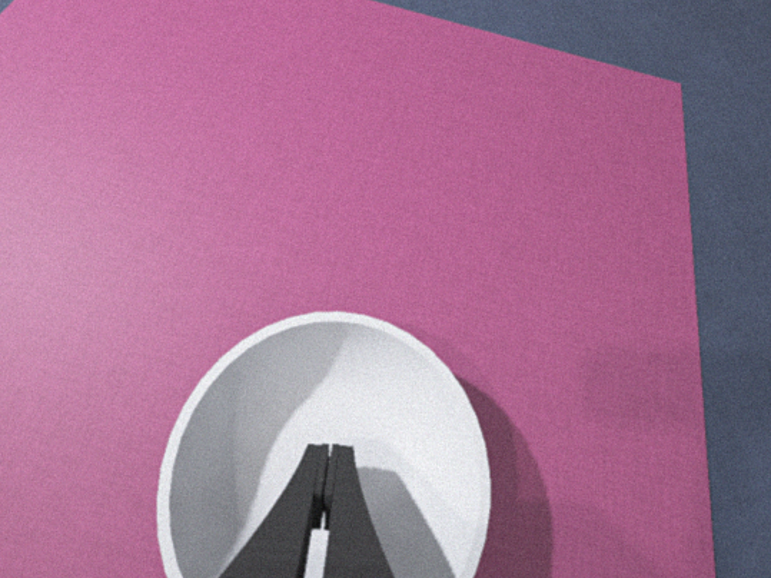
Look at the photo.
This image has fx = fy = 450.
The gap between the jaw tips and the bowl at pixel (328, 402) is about 21 millimeters.
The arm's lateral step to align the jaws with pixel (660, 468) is 118 millimeters to the right.
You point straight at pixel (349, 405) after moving 5 millimeters to the right and 7 millimeters up.
